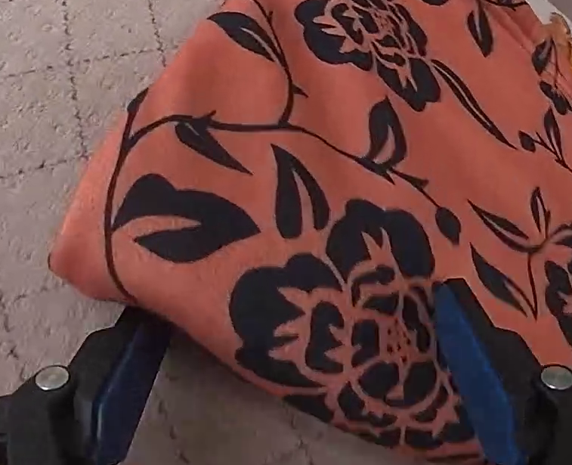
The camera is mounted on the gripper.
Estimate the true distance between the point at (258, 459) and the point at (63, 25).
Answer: About 5.9 in, straight-line.
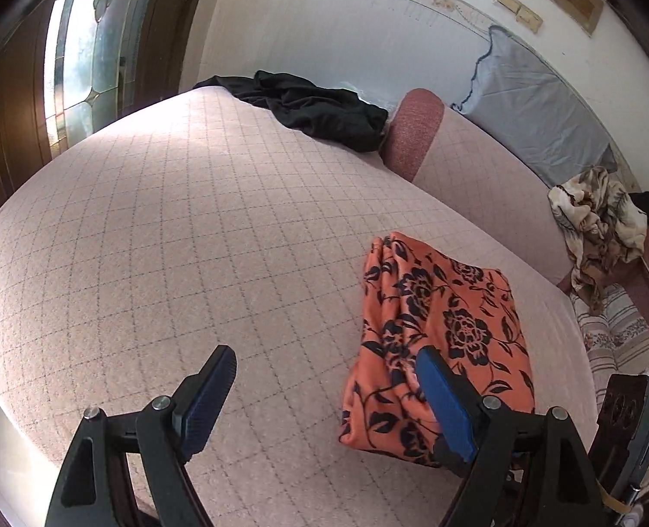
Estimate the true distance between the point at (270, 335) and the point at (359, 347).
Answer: About 3.3 in, straight-line.
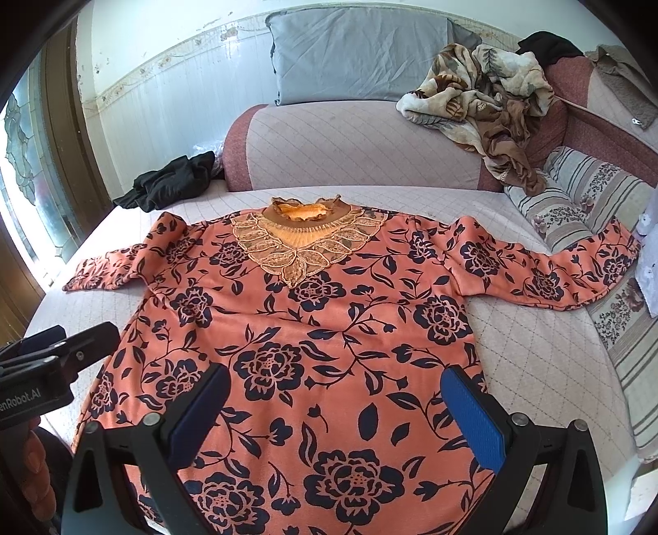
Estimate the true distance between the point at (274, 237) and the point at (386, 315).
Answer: About 9.0 in, straight-line.
